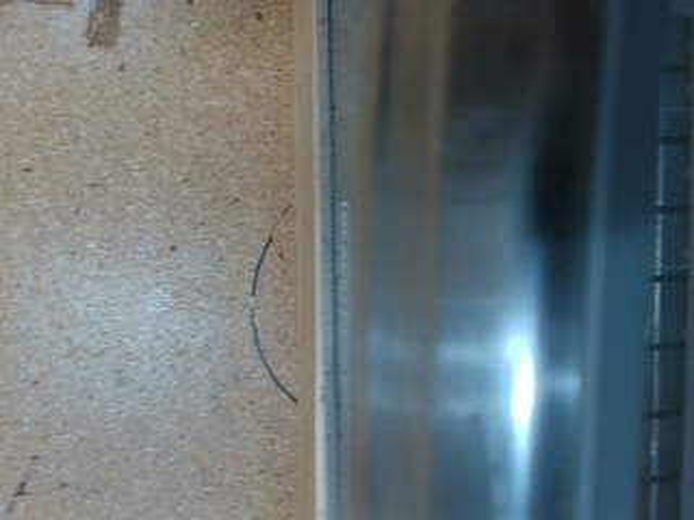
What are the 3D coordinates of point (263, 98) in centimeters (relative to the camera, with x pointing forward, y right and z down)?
(28.0, -4.0, -6.7)

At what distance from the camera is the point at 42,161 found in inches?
10.45

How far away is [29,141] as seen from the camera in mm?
264

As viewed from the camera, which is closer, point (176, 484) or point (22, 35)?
point (22, 35)

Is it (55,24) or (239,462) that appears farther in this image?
(239,462)

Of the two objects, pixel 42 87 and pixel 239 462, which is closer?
pixel 42 87

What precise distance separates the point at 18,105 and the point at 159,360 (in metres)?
0.116

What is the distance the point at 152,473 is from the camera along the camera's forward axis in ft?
0.937

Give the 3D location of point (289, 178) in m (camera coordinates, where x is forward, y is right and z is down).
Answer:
(0.285, -0.029, -0.034)

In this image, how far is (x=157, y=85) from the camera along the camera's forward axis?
271 millimetres

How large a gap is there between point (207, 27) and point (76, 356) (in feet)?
0.477

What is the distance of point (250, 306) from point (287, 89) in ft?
0.309

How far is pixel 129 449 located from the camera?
0.927 ft

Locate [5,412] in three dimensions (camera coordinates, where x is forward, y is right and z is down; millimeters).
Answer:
(272, -143, 63)

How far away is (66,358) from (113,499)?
6.4 centimetres

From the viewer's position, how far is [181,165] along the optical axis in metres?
0.276

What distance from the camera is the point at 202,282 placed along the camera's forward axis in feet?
0.926

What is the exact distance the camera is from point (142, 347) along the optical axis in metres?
0.280

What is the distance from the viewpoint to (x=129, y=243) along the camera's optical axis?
0.275 meters

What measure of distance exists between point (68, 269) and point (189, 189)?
0.191 ft

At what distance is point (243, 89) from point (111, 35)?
5.5 centimetres
